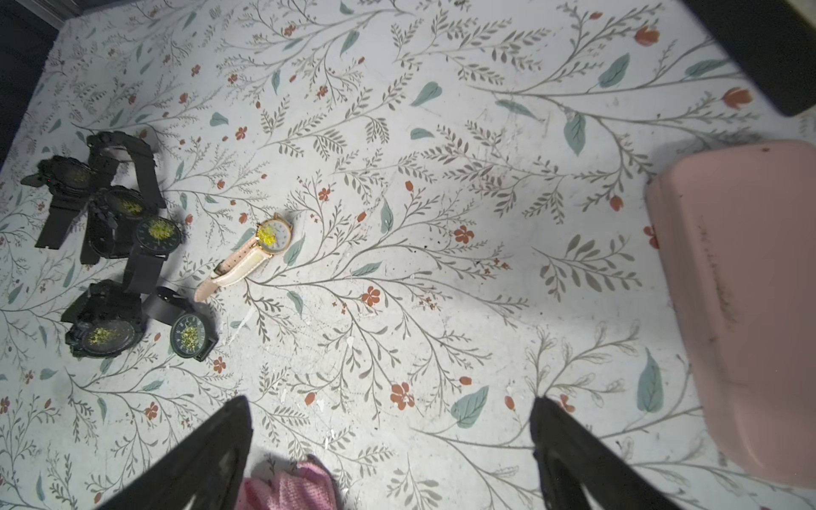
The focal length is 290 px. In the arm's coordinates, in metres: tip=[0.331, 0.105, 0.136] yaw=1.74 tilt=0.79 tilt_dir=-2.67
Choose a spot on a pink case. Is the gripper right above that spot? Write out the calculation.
Pink case: at (732, 204)
Going straight down, the gripper lands at: (445, 372)
Gap right in the image ≈ 0.169 m
Gap up in the image ≈ 0.093 m
Image right, in the arm's axes = (cos(yaw), sin(yaw)) = (cos(1.74), sin(1.74)) = (-0.168, 0.986)
Image up, in the arm's axes = (-sin(yaw), cos(yaw)) = (-0.986, -0.168)
Move = gap right × image right + gap up × image up = 0.169 × (-0.168, 0.986) + 0.093 × (-0.986, -0.168) = (-0.120, 0.151) m
Target = tip + move = (0.331, 0.105) + (-0.120, 0.151) = (0.211, 0.256) m
Length of the move = √((-0.120)² + 0.151²) = 0.193 m
Lined up (within 0.02 m)? 0.193 ≥ 0.02, so no
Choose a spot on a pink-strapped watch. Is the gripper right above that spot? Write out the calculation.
Pink-strapped watch: at (270, 241)
Going straight down, the gripper lands at: (445, 372)
Gap right in the image ≈ -0.156 m
Gap up in the image ≈ 0.103 m
Image right, in the arm's axes = (cos(yaw), sin(yaw)) = (cos(1.74), sin(1.74)) = (-0.168, 0.986)
Image up, in the arm's axes = (-sin(yaw), cos(yaw)) = (-0.986, -0.168)
Move = gap right × image right + gap up × image up = -0.156 × (-0.168, 0.986) + 0.103 × (-0.986, -0.168) = (-0.075, -0.171) m
Target = tip + move = (0.331, 0.105) + (-0.075, -0.171) = (0.256, -0.066) m
Length of the move = √((-0.075)² + (-0.171)²) = 0.187 m
Lined up (within 0.02 m)? 0.187 ≥ 0.02, so no
